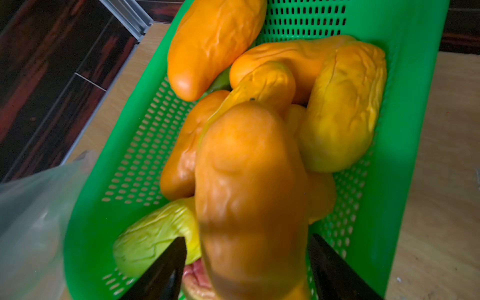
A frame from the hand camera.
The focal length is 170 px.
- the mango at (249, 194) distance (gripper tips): 3.1cm
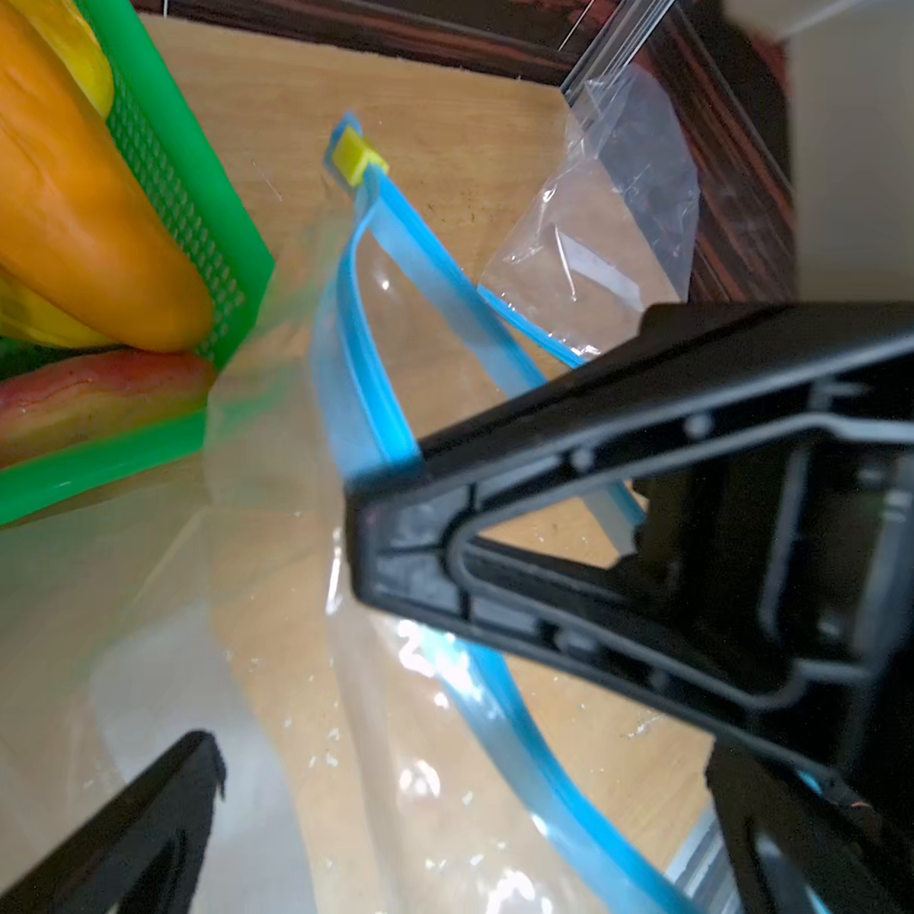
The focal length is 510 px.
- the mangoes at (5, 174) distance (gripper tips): 23.6cm
